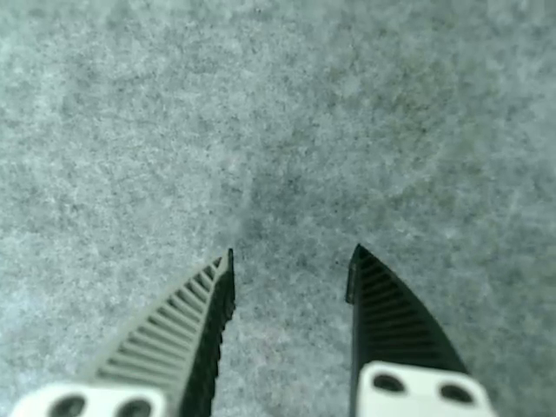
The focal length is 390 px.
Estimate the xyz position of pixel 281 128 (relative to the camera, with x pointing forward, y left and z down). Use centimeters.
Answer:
(11.3, -0.4, -2.2)

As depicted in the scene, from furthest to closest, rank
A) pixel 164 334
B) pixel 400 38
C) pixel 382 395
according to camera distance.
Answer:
1. pixel 400 38
2. pixel 164 334
3. pixel 382 395

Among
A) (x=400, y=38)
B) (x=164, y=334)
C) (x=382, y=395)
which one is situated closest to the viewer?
(x=382, y=395)

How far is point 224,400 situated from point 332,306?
46mm

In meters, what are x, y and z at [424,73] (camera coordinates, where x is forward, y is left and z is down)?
(0.112, -0.044, -0.037)

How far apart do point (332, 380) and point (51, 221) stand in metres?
0.099

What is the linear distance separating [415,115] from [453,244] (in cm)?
4.0

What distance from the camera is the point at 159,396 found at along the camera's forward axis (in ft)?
0.225

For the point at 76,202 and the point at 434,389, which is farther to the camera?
the point at 76,202

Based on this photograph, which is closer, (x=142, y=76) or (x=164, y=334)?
(x=164, y=334)

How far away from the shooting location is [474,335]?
123mm

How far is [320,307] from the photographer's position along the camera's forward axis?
0.403ft

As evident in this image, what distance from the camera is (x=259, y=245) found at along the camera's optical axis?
4.68 inches

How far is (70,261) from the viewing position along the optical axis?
0.121m

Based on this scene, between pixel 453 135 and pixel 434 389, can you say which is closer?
pixel 434 389

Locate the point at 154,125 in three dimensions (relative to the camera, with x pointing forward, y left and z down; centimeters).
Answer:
(11.3, 3.3, -2.3)

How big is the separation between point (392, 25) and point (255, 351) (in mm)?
104

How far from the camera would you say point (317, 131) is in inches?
4.47

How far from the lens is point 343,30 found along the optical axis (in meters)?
0.110

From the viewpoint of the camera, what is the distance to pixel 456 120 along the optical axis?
11.4 centimetres

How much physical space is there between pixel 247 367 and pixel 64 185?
3.09 inches

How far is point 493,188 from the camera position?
11.6cm
